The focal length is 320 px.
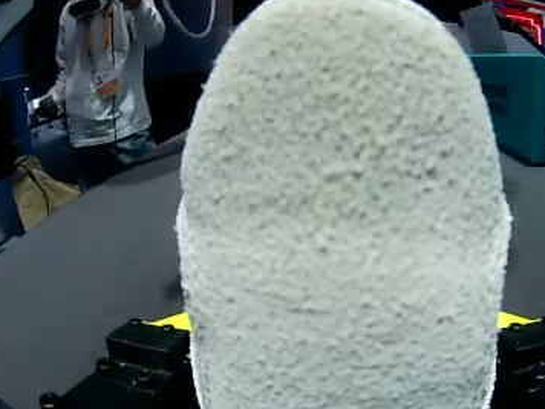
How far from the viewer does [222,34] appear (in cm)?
239.2

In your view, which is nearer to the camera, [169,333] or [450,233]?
[450,233]

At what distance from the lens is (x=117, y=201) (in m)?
0.37

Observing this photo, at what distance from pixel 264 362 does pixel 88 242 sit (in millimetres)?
286

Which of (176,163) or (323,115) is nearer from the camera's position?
(323,115)

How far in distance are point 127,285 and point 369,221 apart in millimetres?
205

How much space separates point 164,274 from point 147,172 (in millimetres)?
295

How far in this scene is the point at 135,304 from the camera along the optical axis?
18.8 cm

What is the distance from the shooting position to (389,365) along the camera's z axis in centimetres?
4.6

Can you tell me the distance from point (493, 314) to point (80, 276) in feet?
0.87

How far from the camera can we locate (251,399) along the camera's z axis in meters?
0.05

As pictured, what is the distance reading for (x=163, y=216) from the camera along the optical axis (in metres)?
0.31

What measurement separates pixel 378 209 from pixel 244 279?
0.03 metres

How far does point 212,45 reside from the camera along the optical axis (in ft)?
7.95

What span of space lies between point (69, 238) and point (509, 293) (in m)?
0.37

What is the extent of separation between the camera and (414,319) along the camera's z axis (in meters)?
0.05

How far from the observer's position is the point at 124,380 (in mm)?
64

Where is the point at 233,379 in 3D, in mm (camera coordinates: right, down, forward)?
(-9, 33, 56)

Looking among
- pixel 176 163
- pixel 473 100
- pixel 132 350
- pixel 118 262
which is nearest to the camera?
pixel 473 100

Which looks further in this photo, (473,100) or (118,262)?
(118,262)

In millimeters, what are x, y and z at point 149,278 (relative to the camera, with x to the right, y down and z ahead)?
(-88, 51, 213)

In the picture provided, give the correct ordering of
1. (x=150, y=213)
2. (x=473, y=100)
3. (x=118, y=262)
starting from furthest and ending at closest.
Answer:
1. (x=150, y=213)
2. (x=118, y=262)
3. (x=473, y=100)

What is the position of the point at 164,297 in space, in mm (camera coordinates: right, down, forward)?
(-70, 58, 192)
